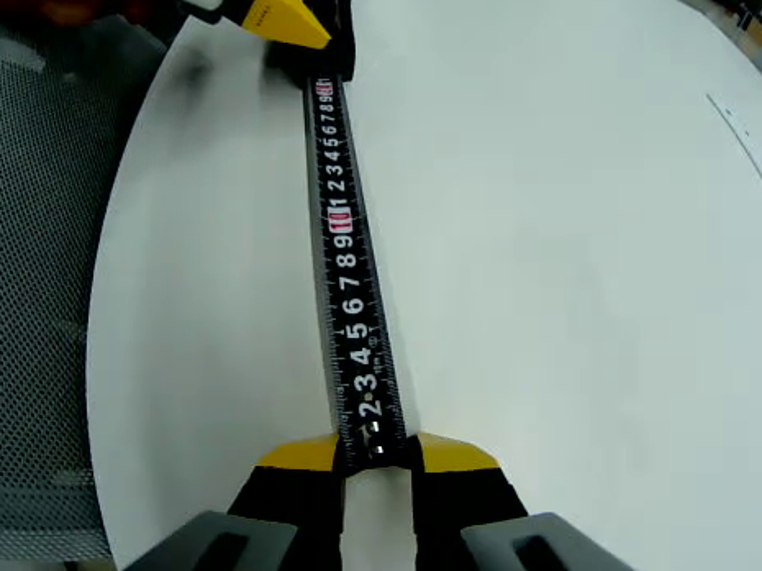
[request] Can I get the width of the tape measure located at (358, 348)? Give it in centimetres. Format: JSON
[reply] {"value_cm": 2.3}
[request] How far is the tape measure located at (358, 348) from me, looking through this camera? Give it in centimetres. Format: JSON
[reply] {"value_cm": 12.6}
